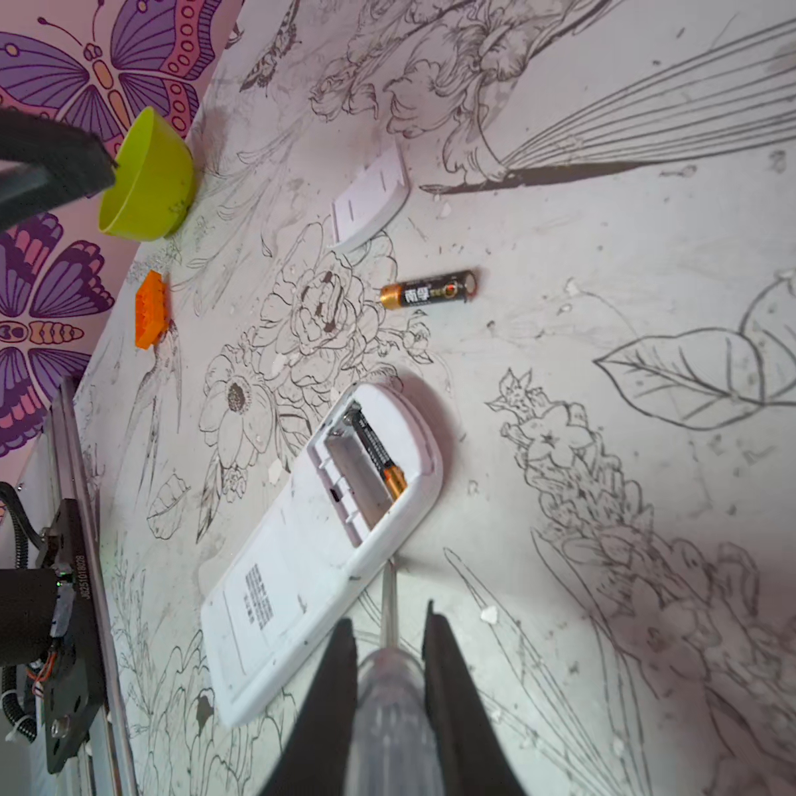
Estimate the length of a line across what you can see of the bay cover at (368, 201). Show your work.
Real span ~ 5.0 cm
Edges: (336, 239), (403, 162)
Span in the image = sqrt((403 - 336)**2 + (239 - 162)**2) = 102 px
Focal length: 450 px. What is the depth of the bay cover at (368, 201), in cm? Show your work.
Distance from the camera = focal length * real span / span in the image = 450 * 5.0 / 102 = 22.1 cm
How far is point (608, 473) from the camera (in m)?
0.126
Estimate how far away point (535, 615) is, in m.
0.130
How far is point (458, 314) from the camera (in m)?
0.176
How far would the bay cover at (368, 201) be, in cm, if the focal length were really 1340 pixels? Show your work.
Distance from the camera = focal length * real span / span in the image = 1340 * 5.0 / 102 = 65.7 cm
